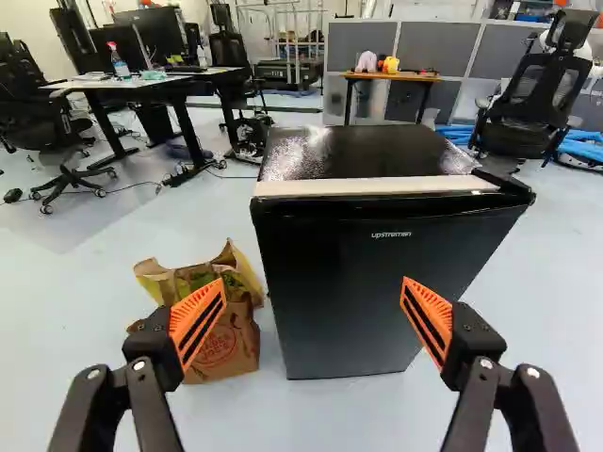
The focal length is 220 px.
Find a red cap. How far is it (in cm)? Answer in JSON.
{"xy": [112, 45], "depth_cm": 157.9}
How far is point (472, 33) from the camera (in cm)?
211.7
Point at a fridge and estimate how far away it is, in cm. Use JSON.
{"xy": [367, 282], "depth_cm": 46.9}
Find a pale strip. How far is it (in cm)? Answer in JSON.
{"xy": [377, 186], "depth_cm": 37.8}
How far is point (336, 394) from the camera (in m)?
0.81
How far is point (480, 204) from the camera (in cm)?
36.6
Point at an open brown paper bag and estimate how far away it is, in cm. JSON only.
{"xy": [221, 344], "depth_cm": 78.2}
